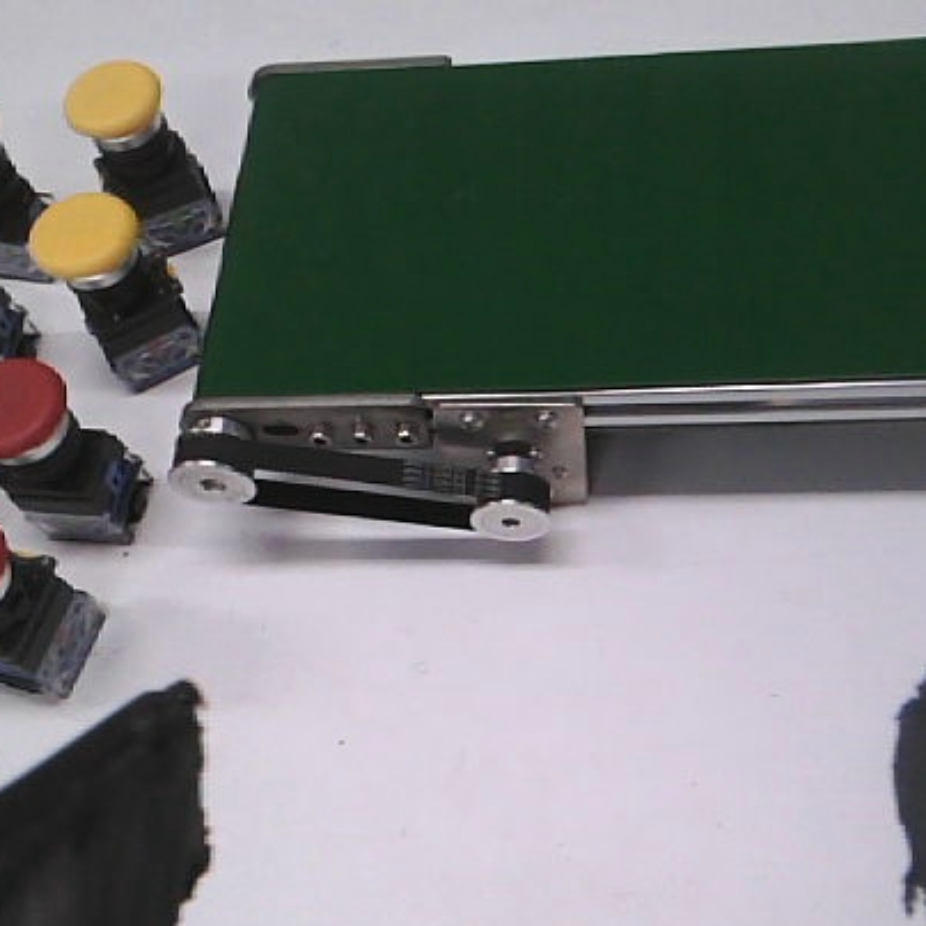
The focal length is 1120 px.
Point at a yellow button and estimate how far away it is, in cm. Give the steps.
Pixel: (111, 101)
Edge pixels: (65, 99), (159, 99)
Apparent size = 159 - 65 = 94 px
Actual size ≈ 3.6 cm
Depth = focal length · actual size / apparent size = 1120 · 3.6 / 94 = 42.9 cm
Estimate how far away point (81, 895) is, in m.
0.086
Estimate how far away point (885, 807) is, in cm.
35.4
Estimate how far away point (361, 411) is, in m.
0.362
